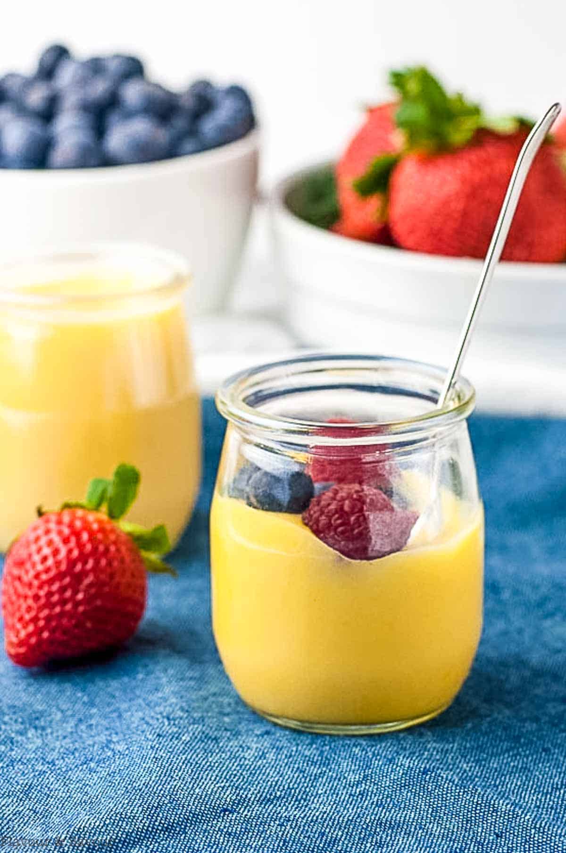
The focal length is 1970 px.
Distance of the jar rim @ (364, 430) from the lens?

approx. 18.0 in

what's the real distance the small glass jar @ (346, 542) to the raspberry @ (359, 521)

approx. 0.2 in

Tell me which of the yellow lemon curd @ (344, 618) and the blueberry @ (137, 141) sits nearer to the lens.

the yellow lemon curd

